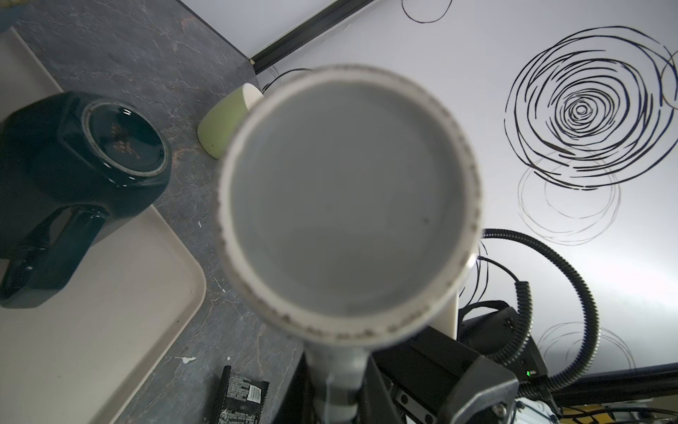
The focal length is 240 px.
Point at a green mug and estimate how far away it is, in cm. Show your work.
Pixel: (220, 122)
Endpoints: (204, 149), (249, 83)
Apparent span = √((249 − 204)² + (149 − 83)²) = 80 px
Actual span ≈ 11.5 cm
Depth = focal length × actual span / apparent span = 240 × 11.5 / 80 = 34.5 cm
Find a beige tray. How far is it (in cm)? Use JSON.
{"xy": [83, 346], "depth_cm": 18.0}
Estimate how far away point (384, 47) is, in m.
0.610
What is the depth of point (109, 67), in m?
0.272
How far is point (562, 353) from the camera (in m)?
0.571
